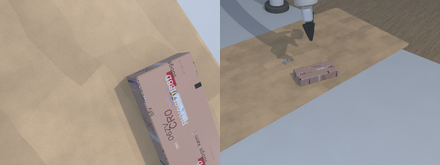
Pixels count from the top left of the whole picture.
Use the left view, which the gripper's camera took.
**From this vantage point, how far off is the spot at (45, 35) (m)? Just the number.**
0.178

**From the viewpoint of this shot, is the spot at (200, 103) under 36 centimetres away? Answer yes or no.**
yes

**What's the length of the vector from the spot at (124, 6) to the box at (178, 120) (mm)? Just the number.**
102

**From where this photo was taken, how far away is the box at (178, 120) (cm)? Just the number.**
18.6

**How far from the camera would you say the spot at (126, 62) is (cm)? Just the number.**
19.5

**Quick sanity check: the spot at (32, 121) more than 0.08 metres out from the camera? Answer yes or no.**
yes

